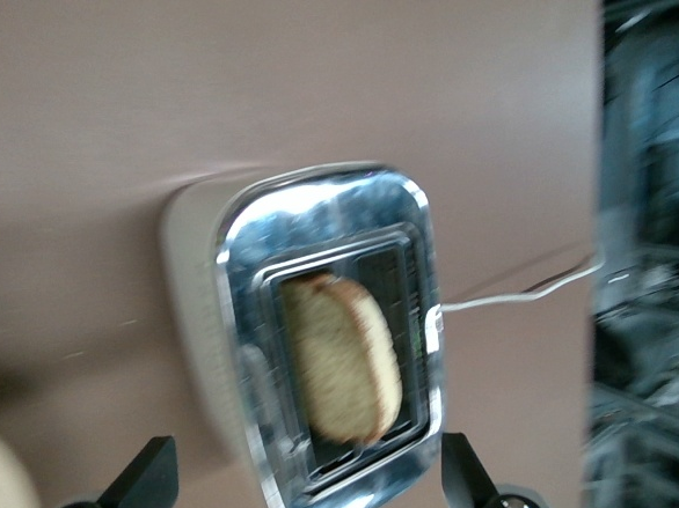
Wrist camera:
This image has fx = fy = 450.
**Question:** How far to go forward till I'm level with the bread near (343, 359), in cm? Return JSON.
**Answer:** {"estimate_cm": 9.5}

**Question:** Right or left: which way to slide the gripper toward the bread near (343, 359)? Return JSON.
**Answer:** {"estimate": "right"}

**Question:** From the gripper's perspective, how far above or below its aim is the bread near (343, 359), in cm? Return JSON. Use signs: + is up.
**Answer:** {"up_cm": 0.3}

